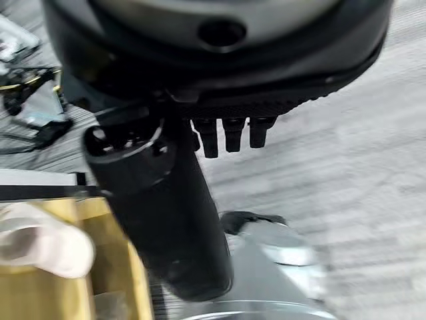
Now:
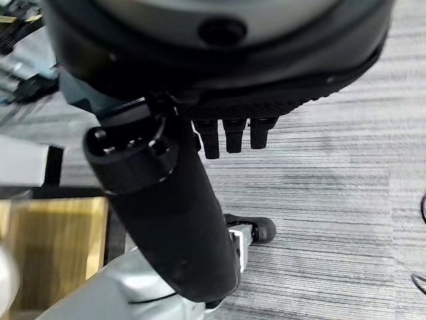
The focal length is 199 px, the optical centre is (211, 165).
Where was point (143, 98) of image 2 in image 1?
on the gripper
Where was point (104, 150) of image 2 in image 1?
on the gripper
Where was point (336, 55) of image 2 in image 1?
on the gripper
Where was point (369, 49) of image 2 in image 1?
on the gripper
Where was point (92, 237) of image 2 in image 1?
hidden
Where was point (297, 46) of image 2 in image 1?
on the gripper
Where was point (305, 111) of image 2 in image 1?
hidden
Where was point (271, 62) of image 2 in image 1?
on the gripper
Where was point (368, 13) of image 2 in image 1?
on the gripper
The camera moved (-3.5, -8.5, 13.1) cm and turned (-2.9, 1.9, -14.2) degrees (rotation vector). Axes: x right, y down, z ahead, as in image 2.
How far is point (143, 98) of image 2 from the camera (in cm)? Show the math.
In image 1: it moves with the camera, so can't triangulate
Depth by eye ≈ 6.1 cm
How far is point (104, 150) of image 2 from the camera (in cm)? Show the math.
In image 1: it moves with the camera, so can't triangulate
Depth by eye ≈ 6.9 cm
